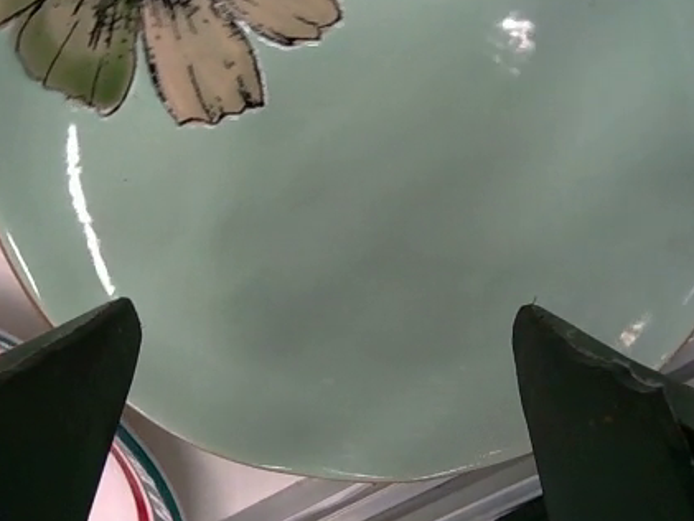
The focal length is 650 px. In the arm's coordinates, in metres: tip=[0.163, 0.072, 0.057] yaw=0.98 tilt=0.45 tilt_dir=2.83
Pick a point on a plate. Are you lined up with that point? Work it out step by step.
Plate: at (338, 103)
Going straight down, the gripper lands at: (353, 231)
Offset right in the picture ~ -0.005 m
Offset up in the picture ~ 0.039 m
Picture right, in the arm's axes = (cos(yaw), sin(yaw)) = (cos(0.98), sin(0.98)) = (0.557, 0.830)
Picture up, in the arm's axes = (-sin(yaw), cos(yaw)) = (-0.830, 0.557)
Move = offset right * picture right + offset up * picture up = -0.005 * (0.557, 0.830) + 0.039 * (-0.830, 0.557) = (-0.035, 0.018) m
New position = tip + move = (0.163, 0.072) + (-0.035, 0.018) = (0.128, 0.090) m
Length of the move = sqrt((-0.035)**2 + 0.018**2) = 0.039 m
Lined up (within 0.02 m)? 0.039 >= 0.02, so no
